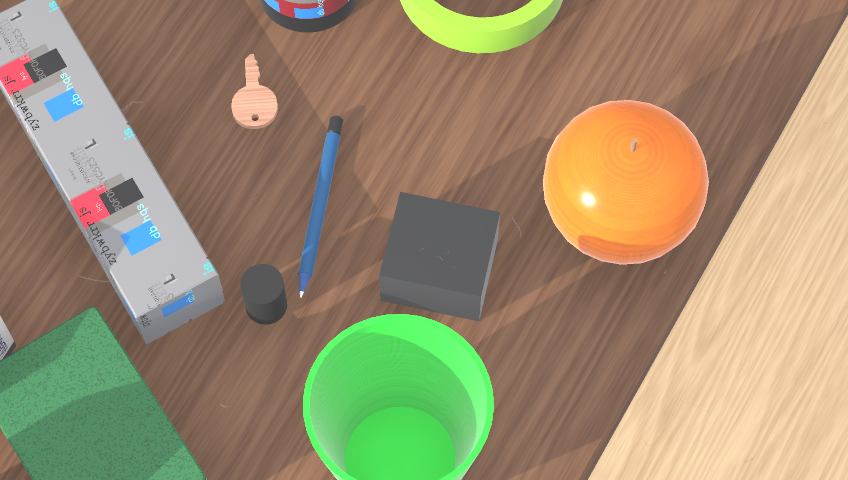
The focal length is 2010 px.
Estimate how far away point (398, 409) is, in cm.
100.1
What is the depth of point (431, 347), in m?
0.941
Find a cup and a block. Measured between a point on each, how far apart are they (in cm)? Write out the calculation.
Cup: at (398, 401), depth ≈ 99.6 cm
Block: at (439, 256), depth ≈ 99.9 cm
Offset across the image ≈ 7.5 cm
Depth offset = 99.9 - 99.6 = 0.3 cm
Total distance = √(offset across the image² + depth offset²) = √(7.5² + 0.3²) = 7.5 cm
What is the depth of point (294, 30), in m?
1.088
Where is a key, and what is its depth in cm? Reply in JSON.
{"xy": [254, 100], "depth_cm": 106.8}
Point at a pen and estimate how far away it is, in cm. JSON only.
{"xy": [319, 202], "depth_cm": 104.1}
